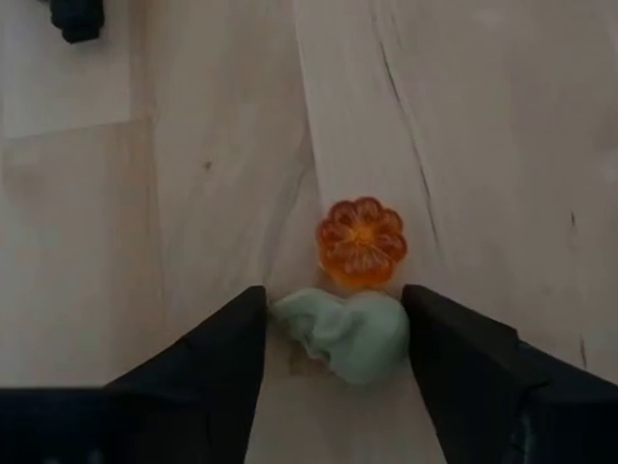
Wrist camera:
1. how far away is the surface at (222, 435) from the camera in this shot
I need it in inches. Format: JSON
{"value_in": 2.5}
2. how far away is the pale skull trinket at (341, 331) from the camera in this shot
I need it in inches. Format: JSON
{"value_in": 3.8}
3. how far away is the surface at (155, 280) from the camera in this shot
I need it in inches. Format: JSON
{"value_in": 4.5}
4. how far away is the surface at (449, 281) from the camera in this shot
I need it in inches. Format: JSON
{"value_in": 4.4}
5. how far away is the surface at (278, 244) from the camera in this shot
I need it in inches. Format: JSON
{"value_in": 4.6}
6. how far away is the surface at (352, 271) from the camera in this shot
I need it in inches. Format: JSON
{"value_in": 4.1}
